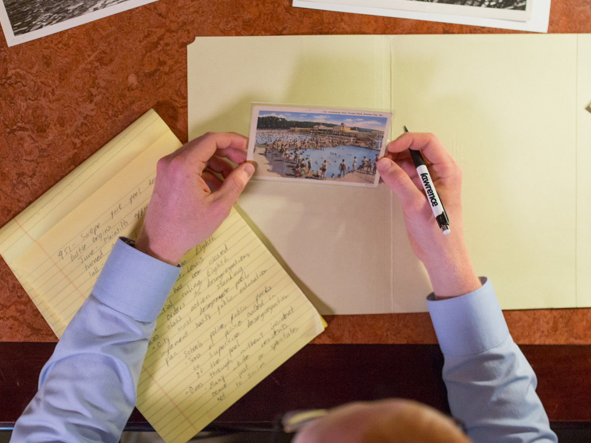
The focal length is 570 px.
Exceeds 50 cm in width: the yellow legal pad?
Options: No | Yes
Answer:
No
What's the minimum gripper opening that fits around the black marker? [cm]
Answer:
1.1 cm
